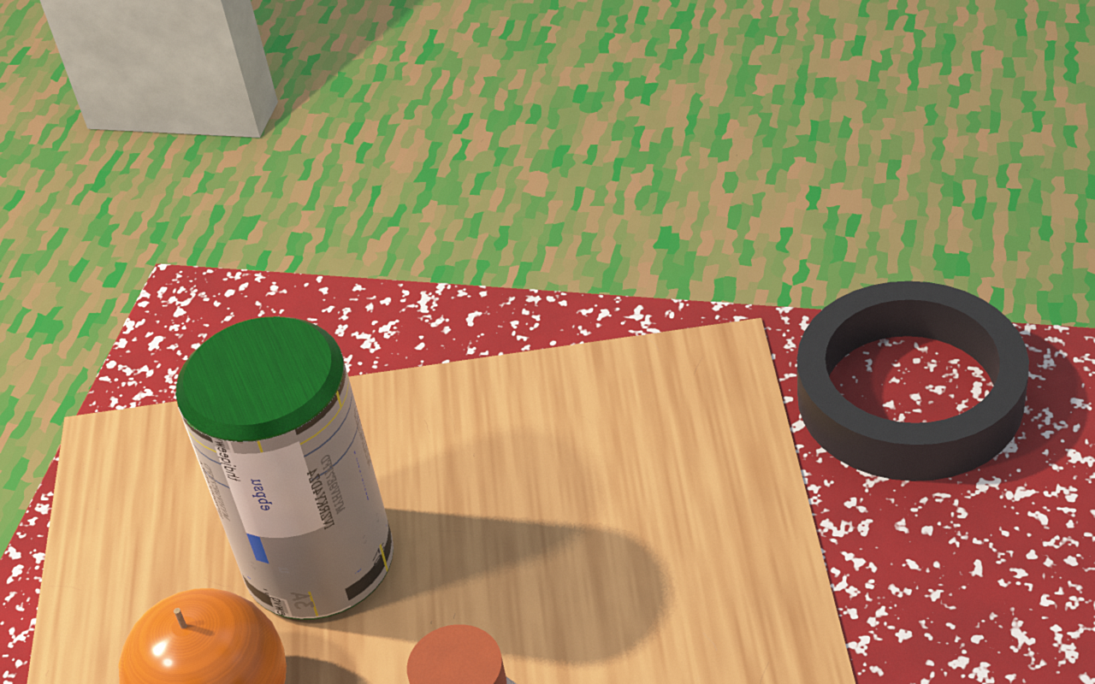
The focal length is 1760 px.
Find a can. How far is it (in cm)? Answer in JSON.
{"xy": [287, 465], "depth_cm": 67.3}
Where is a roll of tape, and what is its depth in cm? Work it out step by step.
Position in the image: (912, 440)
Edge pixels: (797, 380), (1027, 380)
Size in pixels = 1027 - 797 = 230 px
True size ≈ 9.9 cm
Distance = focal length · true size / size in pixels = 1760 · 9.9 / 230 = 75.8 cm
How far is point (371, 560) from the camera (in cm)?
73.7
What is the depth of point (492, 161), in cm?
241.0
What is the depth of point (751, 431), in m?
0.79
